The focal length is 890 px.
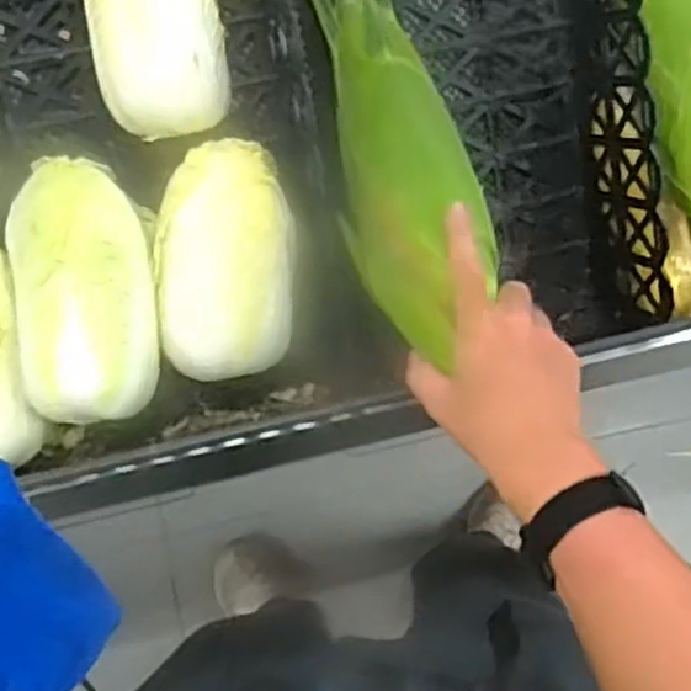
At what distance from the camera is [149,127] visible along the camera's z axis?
597mm

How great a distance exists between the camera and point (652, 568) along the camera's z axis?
0.440 meters

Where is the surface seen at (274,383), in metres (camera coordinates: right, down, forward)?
(-0.059, 0.032, 0.743)

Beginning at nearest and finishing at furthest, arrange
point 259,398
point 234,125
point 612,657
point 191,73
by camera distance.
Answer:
point 612,657, point 191,73, point 234,125, point 259,398

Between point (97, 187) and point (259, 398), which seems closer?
point (97, 187)

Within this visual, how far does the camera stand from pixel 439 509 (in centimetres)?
136.4

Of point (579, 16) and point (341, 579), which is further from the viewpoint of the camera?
point (341, 579)

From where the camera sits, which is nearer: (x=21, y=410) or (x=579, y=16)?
(x=21, y=410)

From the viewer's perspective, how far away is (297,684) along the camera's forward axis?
1.842ft

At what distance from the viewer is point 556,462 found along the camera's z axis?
51.2 cm

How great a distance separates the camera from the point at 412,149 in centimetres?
58.6

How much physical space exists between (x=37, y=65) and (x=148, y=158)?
9.7 centimetres

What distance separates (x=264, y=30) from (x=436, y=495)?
863mm

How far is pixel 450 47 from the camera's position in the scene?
686 millimetres

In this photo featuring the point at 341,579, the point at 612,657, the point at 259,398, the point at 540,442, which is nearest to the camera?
the point at 612,657

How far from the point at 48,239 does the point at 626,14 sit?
0.416 metres

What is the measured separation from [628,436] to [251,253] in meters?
1.037

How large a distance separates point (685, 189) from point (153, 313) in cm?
38.6

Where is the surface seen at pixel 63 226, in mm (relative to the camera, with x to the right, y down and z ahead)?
(-180, -76, 572)

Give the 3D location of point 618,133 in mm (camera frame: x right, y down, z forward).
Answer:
(204, -158, 660)

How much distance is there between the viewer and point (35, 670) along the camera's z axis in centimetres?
43.7

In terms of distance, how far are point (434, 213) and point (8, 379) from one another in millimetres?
314

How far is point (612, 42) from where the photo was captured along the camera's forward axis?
0.634 meters
